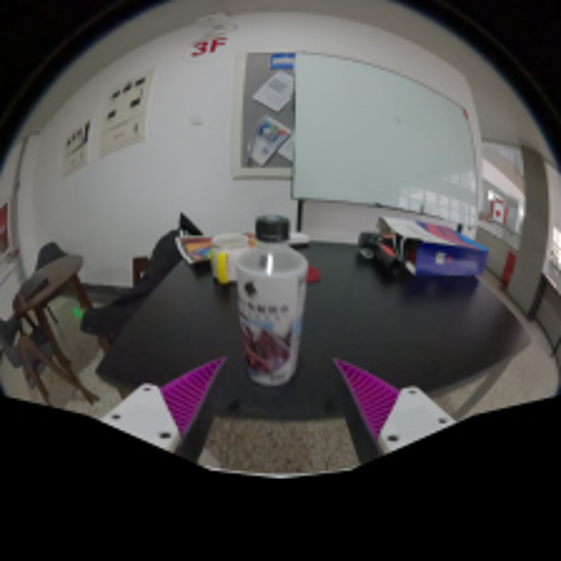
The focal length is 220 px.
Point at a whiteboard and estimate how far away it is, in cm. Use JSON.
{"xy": [364, 133], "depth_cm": 82.1}
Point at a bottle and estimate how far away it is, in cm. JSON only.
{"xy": [271, 276], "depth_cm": 17.7}
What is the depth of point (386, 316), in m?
0.372
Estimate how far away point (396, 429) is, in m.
0.065
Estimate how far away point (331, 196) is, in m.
0.943
